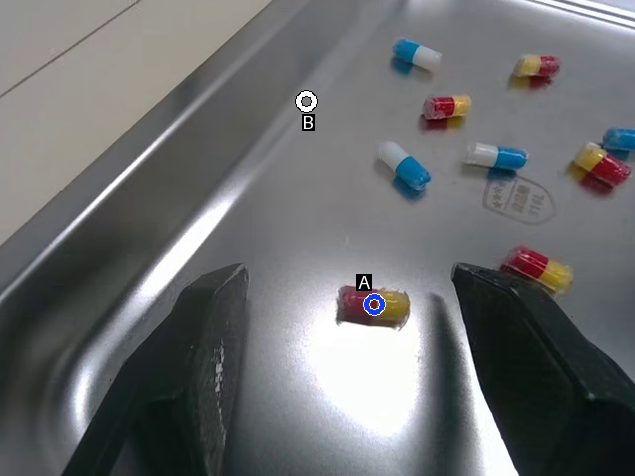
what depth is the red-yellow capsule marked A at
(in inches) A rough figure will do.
Approximately 4 inches.
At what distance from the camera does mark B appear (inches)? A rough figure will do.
Roughly 6 inches.
